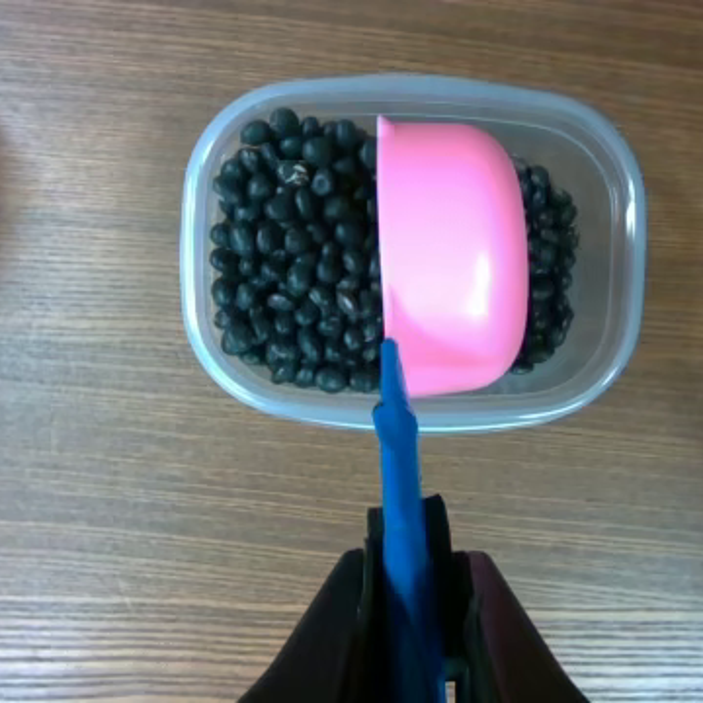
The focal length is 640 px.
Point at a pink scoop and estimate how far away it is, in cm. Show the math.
Pixel: (450, 194)
Edges: (446, 124), (461, 391)
Size in the image = √((461 − 446)² + (391 − 124)²) = 267 px
Real size ≈ 6.3 cm
Distance from the camera = focal length × real size ÷ size in the image = 640 × 6.3 ÷ 267 = 15.1 cm
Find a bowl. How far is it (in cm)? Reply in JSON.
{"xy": [549, 129], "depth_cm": 22.6}
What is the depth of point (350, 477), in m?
0.294
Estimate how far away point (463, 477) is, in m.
0.297
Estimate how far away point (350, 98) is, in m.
0.214
